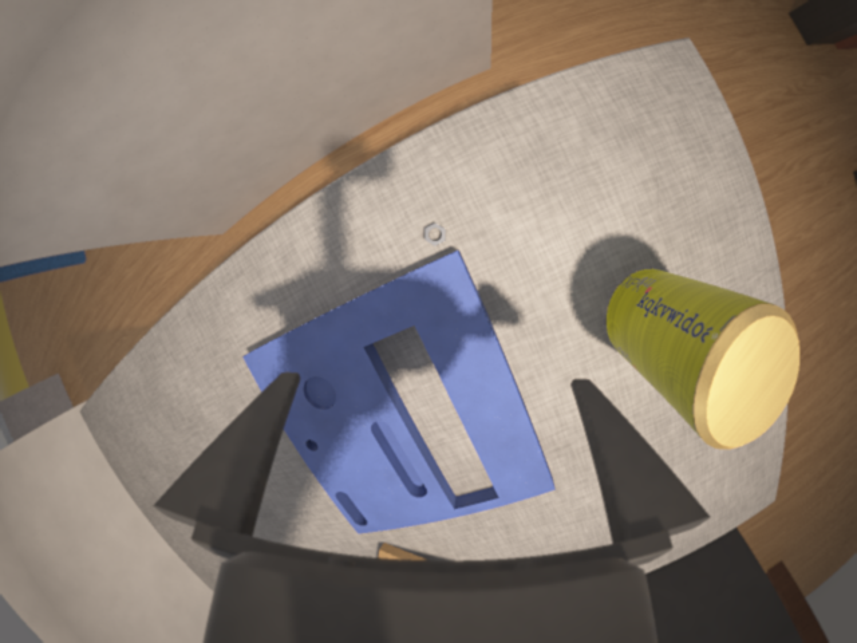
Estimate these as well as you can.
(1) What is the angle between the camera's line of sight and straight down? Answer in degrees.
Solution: 17°
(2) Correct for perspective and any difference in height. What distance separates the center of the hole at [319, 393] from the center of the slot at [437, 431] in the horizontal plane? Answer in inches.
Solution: 4 in
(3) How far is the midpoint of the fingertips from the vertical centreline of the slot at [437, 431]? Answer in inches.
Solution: 3 in
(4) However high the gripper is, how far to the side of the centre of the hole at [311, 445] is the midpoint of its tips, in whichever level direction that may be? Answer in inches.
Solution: 6 in
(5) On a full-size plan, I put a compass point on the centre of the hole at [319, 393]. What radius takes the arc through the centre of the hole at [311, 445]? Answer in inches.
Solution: 2 in
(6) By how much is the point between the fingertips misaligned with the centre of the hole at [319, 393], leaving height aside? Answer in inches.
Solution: 5 in
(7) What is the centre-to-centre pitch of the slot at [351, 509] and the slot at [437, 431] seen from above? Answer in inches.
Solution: 5 in
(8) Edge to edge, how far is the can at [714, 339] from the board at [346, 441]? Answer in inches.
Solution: 3 in
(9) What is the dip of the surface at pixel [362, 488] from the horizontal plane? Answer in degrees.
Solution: 0°
